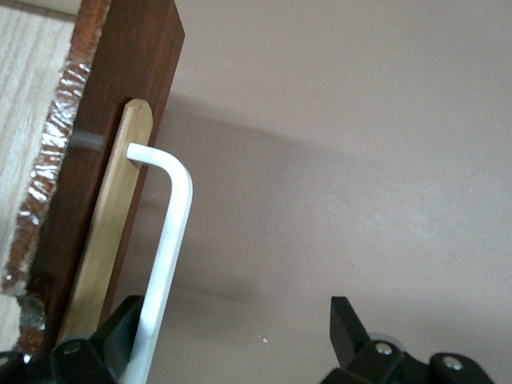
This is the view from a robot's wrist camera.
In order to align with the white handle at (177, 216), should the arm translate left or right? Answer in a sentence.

The white handle at (177, 216) lies to the gripper's left.

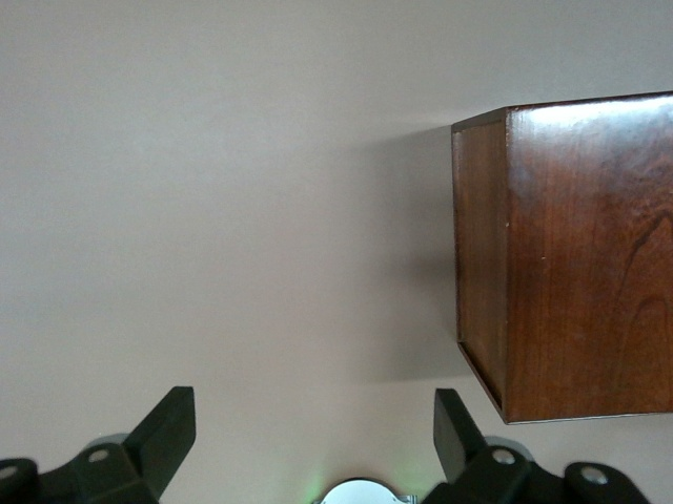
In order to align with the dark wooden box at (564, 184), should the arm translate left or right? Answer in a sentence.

The dark wooden box at (564, 184) lies to the gripper's right.

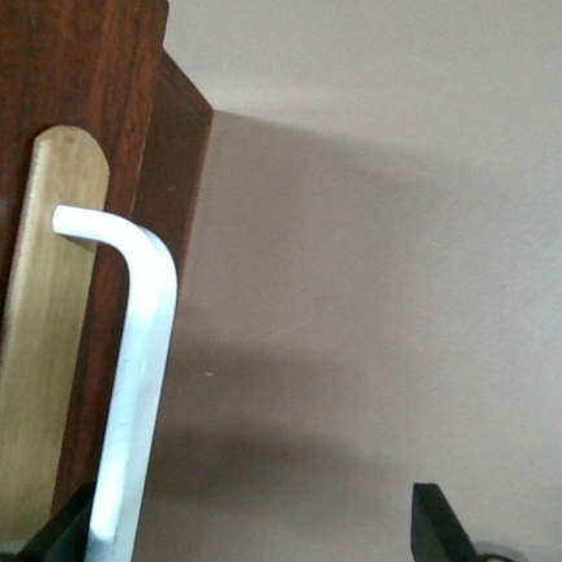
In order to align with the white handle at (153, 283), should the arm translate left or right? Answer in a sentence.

The white handle at (153, 283) lies to the gripper's left.

